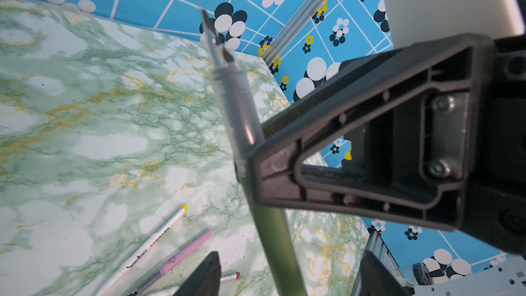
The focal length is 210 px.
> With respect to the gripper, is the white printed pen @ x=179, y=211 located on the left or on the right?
left
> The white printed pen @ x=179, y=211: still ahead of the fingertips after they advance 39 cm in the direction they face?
nope
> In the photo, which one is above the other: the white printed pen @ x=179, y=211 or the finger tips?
the white printed pen @ x=179, y=211
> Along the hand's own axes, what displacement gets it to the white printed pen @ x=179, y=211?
left: 15.7 cm, down: 14.0 cm and forward: 17.4 cm
